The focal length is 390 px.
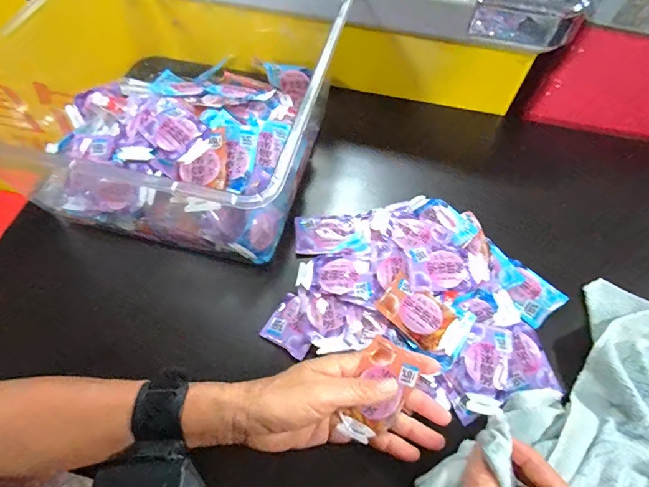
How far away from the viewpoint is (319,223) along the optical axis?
1.382 feet

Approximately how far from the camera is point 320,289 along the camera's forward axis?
375 mm

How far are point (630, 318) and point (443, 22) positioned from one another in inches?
13.96

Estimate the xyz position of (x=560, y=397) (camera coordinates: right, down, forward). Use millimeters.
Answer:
(203, 133, 334)

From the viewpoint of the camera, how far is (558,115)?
21.19 inches

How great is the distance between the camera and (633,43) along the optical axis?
448mm

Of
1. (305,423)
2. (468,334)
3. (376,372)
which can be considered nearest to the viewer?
(305,423)

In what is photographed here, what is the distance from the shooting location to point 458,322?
1.173ft

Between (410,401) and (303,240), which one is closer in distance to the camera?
(410,401)

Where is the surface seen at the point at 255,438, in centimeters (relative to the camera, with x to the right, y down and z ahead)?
(-5.1, 14.4, 28.7)

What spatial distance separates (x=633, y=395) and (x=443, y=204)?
0.23 m

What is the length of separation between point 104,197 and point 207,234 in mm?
104

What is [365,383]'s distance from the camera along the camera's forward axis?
0.29 metres

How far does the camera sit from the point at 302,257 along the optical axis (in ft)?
1.32

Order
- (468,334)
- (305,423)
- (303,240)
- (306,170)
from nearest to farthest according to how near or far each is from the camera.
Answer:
1. (305,423)
2. (468,334)
3. (303,240)
4. (306,170)

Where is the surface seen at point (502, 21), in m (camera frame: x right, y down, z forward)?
(0.186, -0.233, 0.407)

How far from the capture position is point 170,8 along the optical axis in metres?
0.53

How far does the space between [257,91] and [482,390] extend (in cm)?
39.4

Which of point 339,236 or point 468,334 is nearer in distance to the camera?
point 468,334

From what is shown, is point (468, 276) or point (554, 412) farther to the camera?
point (468, 276)

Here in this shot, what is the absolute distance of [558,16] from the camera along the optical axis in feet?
1.29

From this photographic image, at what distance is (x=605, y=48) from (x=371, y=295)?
41.5cm

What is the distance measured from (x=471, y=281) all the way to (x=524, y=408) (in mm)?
118
